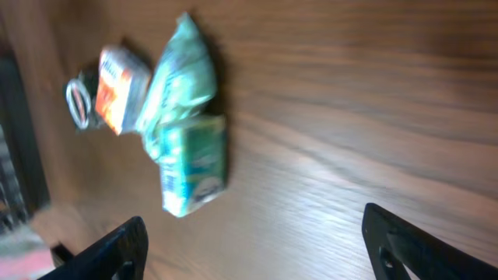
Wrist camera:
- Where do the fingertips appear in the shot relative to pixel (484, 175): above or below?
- In the shot, the fingertips are below pixel (484, 175).
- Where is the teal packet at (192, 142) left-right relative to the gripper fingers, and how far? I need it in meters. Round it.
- Around 0.04 meters left.
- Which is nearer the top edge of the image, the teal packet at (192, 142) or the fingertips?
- The teal packet at (192, 142) is closer to the top edge than the fingertips.
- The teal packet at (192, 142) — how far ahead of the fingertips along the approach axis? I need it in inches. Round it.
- Roughly 4 inches.
